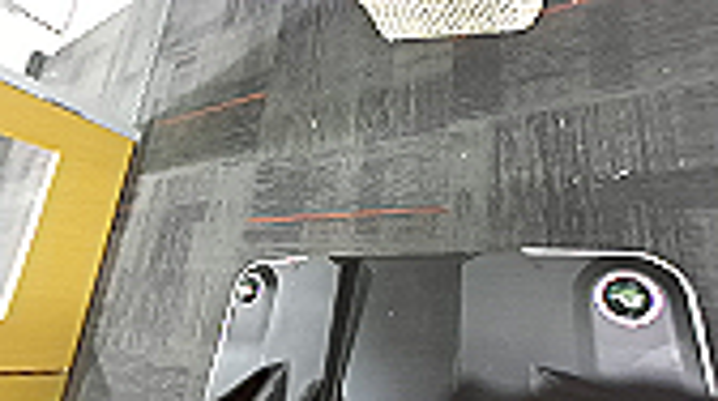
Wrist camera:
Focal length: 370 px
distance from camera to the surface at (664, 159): 0.63 m
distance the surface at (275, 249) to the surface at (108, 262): 0.86 m
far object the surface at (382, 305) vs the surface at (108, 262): the surface at (108, 262)
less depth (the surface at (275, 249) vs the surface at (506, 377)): the surface at (506, 377)
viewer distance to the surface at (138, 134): 1.62 m
